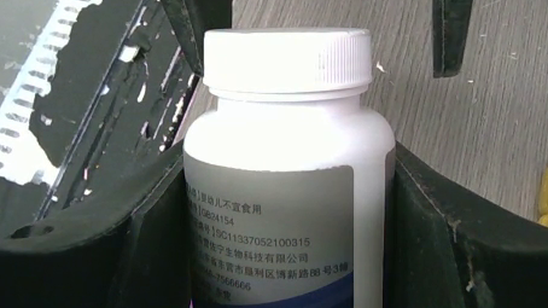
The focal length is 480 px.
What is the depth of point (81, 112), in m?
0.321
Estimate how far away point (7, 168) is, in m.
0.311
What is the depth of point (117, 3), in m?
0.352
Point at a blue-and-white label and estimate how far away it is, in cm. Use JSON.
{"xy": [280, 253], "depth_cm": 9.3}
